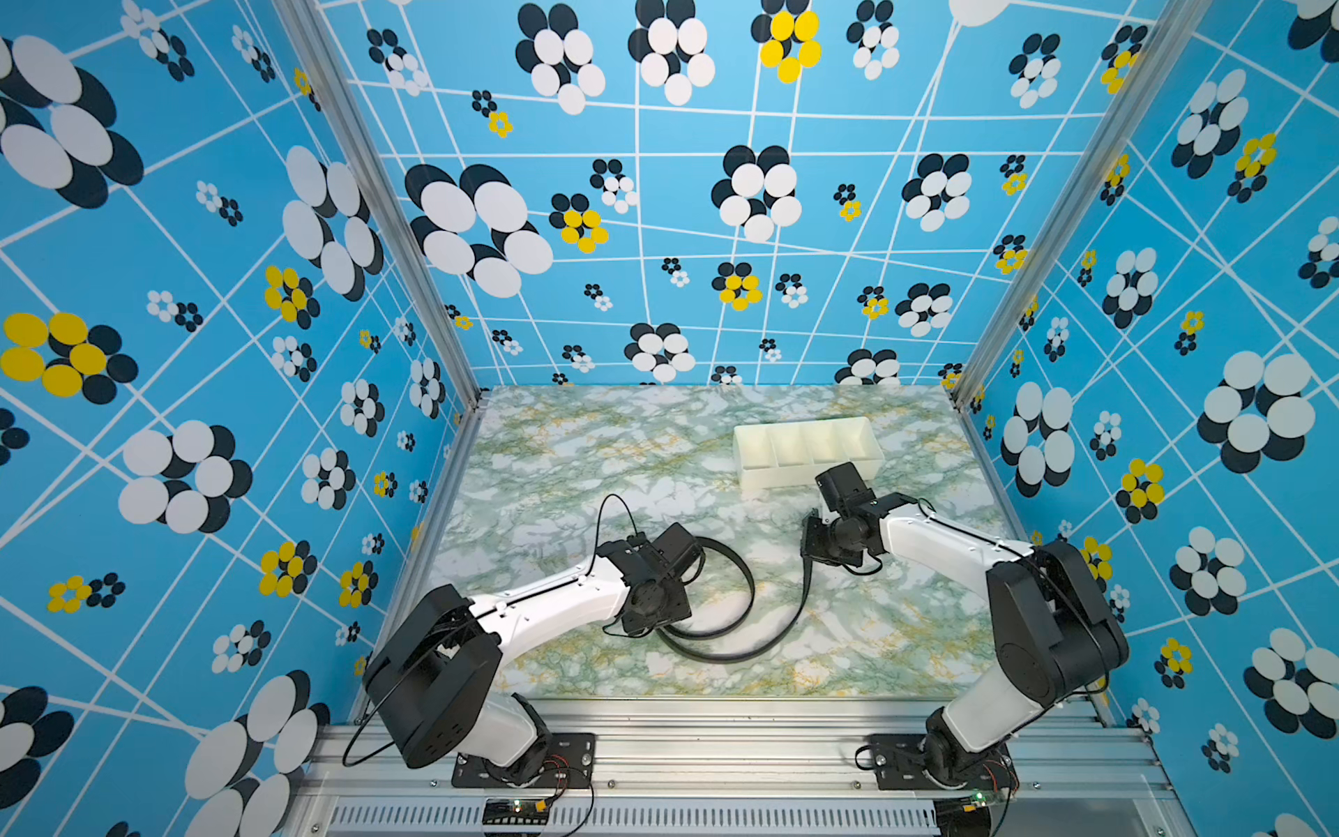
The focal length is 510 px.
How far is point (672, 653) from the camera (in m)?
0.85
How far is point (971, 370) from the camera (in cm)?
117.9
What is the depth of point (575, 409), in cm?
120.3
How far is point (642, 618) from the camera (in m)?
0.72
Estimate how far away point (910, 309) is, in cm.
108.7
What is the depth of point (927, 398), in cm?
122.2
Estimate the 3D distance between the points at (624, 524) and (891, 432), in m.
0.63
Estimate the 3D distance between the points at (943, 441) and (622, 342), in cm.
75.0
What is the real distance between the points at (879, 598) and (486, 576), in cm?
71.3
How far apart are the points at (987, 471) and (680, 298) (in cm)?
77.9
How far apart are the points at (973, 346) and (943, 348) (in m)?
0.07
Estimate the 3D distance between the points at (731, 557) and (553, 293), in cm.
64.2
